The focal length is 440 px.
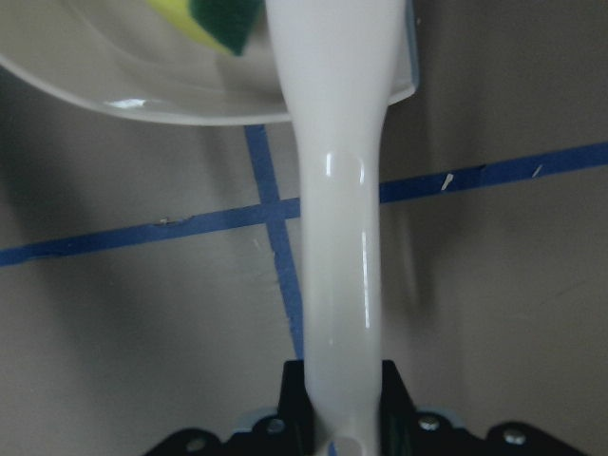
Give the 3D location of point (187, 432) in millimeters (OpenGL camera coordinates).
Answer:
(-29, -49, -107)

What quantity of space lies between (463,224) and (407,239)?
26 mm

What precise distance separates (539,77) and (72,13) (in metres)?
0.203

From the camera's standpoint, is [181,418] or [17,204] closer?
[17,204]

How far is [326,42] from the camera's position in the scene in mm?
121

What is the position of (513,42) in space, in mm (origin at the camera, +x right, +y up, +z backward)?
(85, 77, -180)

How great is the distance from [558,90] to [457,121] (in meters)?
0.041

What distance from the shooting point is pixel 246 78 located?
185 millimetres

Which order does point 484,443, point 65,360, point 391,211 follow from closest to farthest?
point 484,443 < point 391,211 < point 65,360

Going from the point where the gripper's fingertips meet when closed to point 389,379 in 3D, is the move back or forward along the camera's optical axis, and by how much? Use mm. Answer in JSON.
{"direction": "back", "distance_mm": 20}

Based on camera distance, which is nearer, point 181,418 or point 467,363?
point 467,363

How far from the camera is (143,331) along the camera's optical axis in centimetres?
24.4

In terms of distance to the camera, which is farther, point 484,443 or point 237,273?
point 237,273

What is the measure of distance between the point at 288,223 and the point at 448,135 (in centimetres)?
8.4

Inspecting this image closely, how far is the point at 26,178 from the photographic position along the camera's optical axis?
22.7 centimetres

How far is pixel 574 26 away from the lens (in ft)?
0.574

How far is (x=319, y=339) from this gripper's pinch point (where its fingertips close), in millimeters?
44

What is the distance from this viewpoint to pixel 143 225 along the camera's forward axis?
22.5 centimetres

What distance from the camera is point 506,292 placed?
20.9 cm

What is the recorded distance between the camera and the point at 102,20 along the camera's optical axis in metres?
0.195

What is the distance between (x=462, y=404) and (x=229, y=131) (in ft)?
0.595

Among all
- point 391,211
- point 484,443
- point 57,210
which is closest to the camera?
point 484,443

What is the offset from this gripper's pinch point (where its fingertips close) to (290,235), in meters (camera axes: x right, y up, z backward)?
(-0.020, 0.055, -0.056)

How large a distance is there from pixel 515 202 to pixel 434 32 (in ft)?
0.269

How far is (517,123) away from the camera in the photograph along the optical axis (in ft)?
0.617

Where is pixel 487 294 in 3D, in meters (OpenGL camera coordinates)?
(0.087, -0.031, -0.211)

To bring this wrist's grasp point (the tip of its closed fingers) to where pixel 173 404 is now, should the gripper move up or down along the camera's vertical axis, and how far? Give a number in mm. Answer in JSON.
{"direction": "down", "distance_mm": 44}
